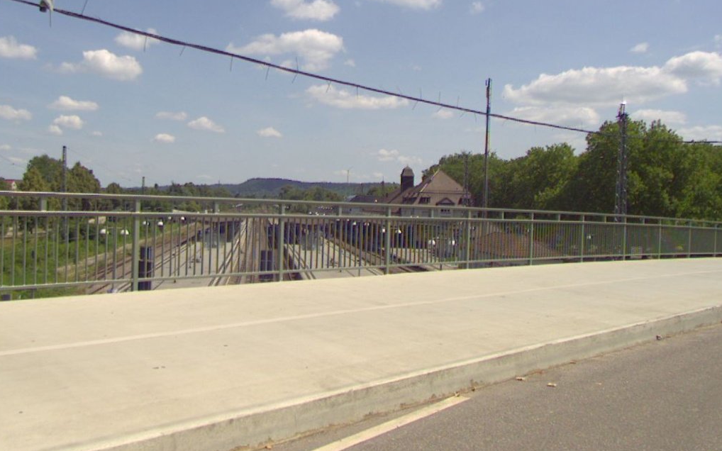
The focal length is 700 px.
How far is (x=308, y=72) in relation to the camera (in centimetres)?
1181

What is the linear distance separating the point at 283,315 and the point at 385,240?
5.05 metres

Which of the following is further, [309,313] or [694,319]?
[694,319]

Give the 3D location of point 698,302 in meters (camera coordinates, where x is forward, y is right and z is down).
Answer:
(11.20, 4.86, 1.07)

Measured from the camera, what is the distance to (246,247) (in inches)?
401

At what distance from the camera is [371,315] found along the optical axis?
8.13 m

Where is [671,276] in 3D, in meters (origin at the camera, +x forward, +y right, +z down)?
(15.45, 6.20, 0.97)

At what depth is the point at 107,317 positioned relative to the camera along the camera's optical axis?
271 inches

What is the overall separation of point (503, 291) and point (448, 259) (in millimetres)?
3175

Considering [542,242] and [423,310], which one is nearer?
[423,310]

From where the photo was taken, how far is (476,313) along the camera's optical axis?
8.75 meters

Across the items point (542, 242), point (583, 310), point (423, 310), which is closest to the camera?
point (423, 310)

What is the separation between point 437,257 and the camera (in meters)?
13.8

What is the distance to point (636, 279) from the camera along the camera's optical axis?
14.2 metres

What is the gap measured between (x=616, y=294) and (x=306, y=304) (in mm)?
5826

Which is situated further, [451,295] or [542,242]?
[542,242]

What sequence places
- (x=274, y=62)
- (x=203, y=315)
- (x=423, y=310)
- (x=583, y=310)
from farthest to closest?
(x=274, y=62), (x=583, y=310), (x=423, y=310), (x=203, y=315)

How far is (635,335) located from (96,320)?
6234 mm

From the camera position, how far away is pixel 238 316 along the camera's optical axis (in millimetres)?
7511

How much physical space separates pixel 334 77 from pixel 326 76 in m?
0.24

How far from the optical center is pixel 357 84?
503 inches

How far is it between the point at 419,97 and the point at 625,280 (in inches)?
198

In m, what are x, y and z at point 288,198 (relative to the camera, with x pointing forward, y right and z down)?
(10.71, -1.13, -0.40)
